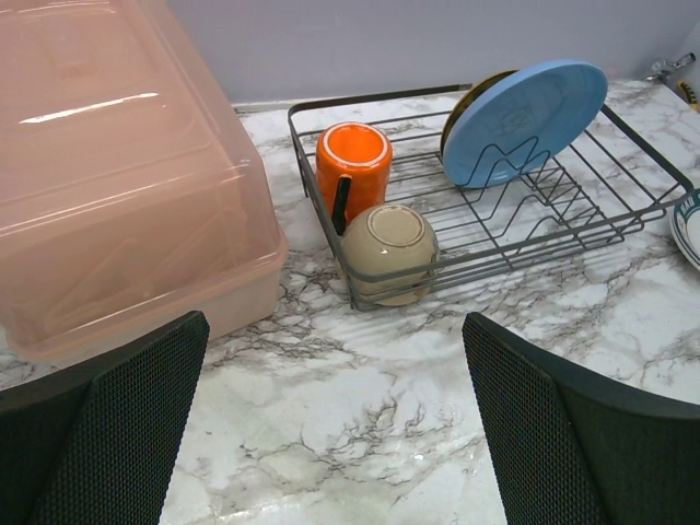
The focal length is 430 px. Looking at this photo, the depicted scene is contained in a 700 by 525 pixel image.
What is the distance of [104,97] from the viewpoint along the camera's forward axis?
1.016 feet

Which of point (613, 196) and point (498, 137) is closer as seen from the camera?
point (498, 137)

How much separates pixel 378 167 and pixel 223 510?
348 mm

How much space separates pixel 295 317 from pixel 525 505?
372 millimetres

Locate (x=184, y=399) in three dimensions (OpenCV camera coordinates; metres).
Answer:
(-0.052, 0.040, 0.131)

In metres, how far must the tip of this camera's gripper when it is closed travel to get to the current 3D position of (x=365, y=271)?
0.269

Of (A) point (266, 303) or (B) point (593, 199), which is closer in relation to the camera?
(A) point (266, 303)

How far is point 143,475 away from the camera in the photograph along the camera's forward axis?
0.106m

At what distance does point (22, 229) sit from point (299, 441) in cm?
26.9

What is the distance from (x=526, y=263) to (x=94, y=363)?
0.510 m

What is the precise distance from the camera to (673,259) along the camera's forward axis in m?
0.551

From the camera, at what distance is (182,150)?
11.36 inches

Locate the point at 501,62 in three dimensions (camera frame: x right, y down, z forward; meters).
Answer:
(0.255, -0.351, 0.728)

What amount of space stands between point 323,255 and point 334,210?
0.238ft

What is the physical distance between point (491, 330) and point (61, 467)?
10.6 cm

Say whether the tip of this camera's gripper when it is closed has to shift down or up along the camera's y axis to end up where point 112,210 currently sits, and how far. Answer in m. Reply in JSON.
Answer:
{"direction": "up", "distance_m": 0.055}

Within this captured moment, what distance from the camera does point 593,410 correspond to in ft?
0.231

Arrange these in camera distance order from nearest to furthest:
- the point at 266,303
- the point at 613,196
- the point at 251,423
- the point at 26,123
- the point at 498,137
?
1. the point at 26,123
2. the point at 251,423
3. the point at 266,303
4. the point at 498,137
5. the point at 613,196

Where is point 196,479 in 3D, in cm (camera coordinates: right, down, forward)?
(-13.3, 18.0, 36.1)

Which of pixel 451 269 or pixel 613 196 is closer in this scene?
pixel 451 269

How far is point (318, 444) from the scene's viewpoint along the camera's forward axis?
1.263ft

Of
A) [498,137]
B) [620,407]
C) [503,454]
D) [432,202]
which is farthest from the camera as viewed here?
[432,202]

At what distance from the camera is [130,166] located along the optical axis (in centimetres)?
27.6

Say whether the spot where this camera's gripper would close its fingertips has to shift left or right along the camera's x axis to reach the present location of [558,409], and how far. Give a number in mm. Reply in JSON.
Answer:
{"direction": "right", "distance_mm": 46}

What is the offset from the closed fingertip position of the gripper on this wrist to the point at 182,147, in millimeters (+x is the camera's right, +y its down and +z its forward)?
(-110, -101, 141)

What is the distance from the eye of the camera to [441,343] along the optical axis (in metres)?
0.454

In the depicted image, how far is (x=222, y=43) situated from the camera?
591 millimetres
